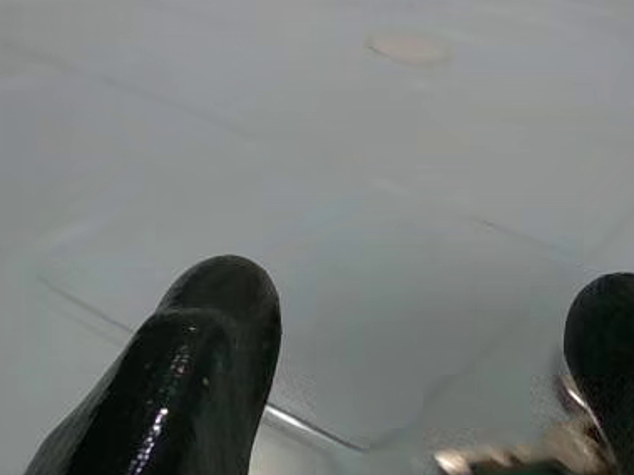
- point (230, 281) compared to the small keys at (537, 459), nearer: point (230, 281)
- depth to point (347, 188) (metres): 0.22
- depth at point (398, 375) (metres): 0.15
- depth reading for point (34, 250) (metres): 0.18
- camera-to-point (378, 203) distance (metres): 0.22
